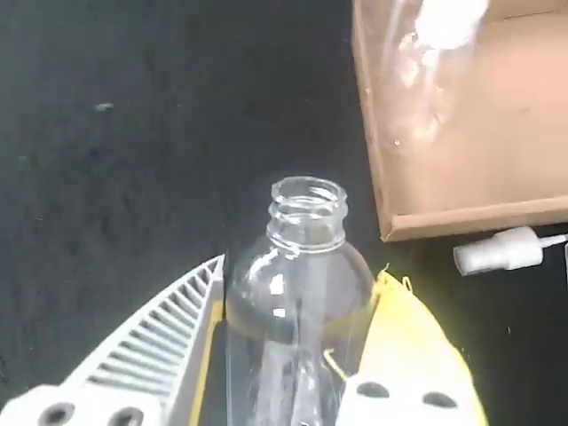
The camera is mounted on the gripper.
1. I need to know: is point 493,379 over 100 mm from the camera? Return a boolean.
true
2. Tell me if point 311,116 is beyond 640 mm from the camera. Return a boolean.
false
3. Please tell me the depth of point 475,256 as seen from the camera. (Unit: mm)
239 mm
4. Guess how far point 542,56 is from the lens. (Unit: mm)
277 mm
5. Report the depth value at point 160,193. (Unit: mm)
297 mm
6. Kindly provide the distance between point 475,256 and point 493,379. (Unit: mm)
69 mm
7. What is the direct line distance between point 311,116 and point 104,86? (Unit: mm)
175 mm
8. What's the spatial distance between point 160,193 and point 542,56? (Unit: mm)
285 mm
